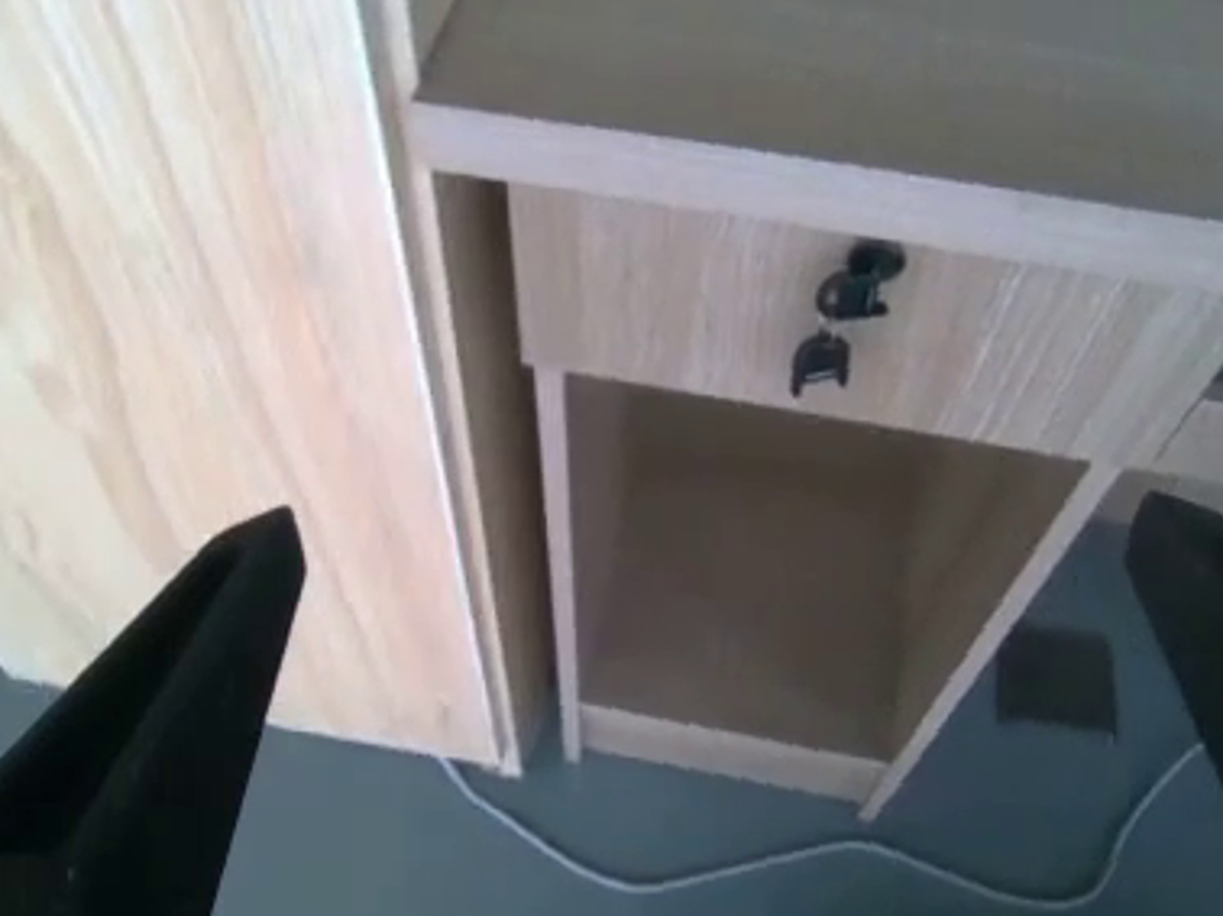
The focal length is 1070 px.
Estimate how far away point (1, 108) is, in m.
0.40
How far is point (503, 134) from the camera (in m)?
0.37
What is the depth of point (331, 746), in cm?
95.9
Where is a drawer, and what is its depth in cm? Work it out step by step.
Pixel: (1033, 357)
Endpoints: (518, 274), (1202, 385)
Size in the image = sqrt((1202 - 518)**2 + (385 - 274)**2) = 693 px
True size ~ 28.7 cm
Distance = focal length * true size / size in the image = 1070 * 28.7 / 693 = 44.3 cm
